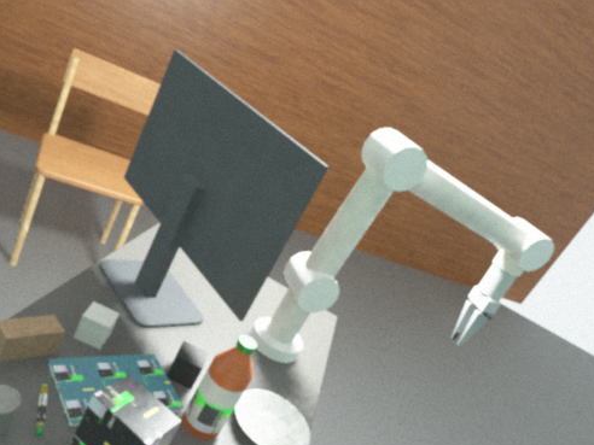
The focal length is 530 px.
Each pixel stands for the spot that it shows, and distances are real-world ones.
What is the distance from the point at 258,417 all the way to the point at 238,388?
0.169 meters

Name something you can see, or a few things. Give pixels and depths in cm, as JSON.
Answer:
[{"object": "plate", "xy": [273, 422], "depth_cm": 95.5}, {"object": "block", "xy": [95, 325], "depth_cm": 88.8}]

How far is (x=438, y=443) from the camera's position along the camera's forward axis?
2.552 metres

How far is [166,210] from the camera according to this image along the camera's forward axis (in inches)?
43.70

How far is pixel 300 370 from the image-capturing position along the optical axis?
115.3 cm

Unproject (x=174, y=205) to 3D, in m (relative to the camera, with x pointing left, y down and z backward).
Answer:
(0.243, -0.033, -1.047)

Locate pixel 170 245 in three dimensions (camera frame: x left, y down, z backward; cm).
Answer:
(25.2, 4.6, -104.9)

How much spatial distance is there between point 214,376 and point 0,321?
33.6cm

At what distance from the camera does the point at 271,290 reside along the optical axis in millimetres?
1423

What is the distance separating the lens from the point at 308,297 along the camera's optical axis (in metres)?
1.086

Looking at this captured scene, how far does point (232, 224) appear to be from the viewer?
968 mm

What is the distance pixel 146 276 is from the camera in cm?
109.2

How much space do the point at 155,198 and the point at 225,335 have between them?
333 mm

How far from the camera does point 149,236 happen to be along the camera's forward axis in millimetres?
1350
